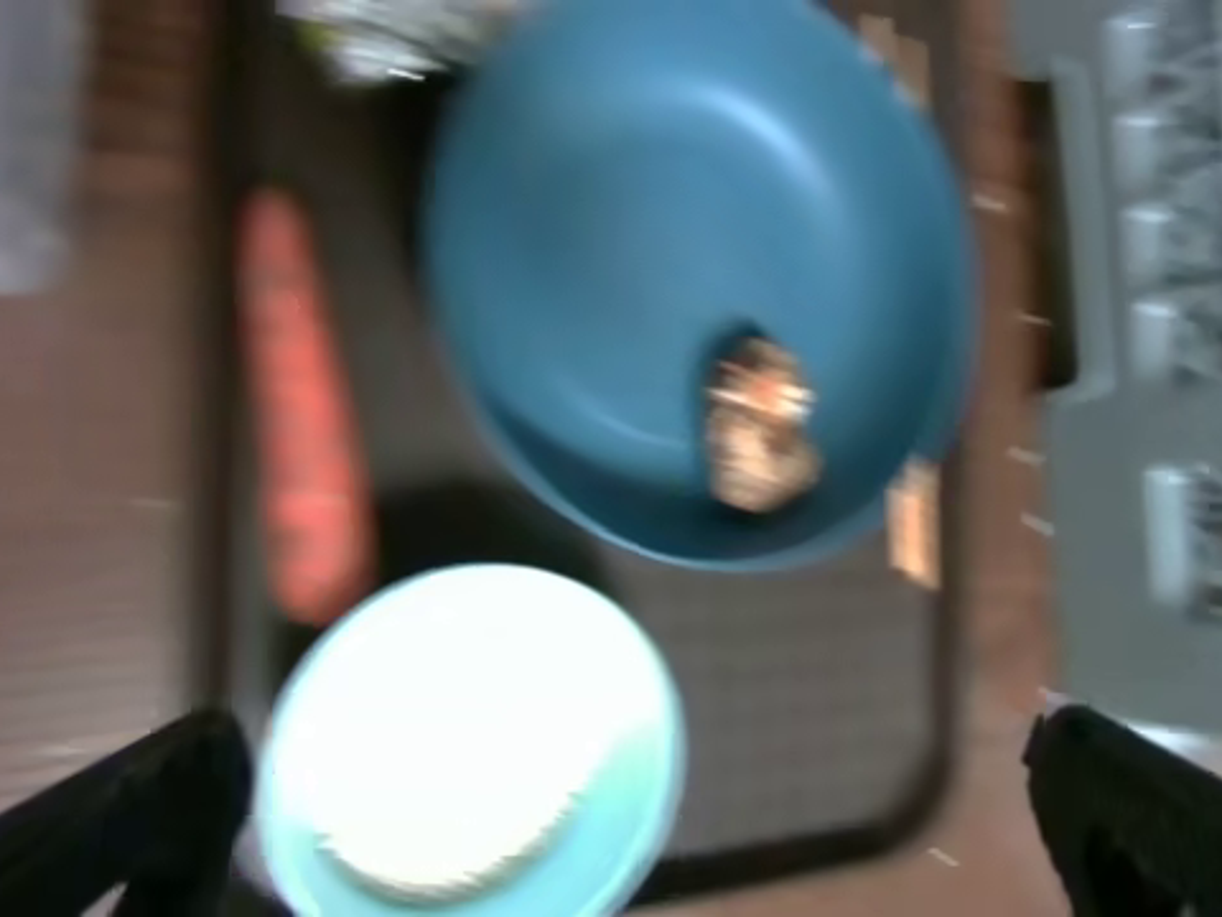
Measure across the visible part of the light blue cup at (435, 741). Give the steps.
Real span ~ 12.2 cm
Opposite edges: (268, 741), (683, 741)
Span in the image = 683 - 268 = 415 px
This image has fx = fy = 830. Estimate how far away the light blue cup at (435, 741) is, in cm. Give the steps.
Depth = focal length * real span / span in the image = 830 * 12.2 / 415 = 24.4 cm
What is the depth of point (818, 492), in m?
0.319
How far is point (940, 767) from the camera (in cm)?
35.9
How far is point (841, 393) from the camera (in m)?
0.341
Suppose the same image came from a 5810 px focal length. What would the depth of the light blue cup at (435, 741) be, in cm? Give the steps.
Depth = focal length * real span / span in the image = 5810 * 12.2 / 415 = 170.8 cm
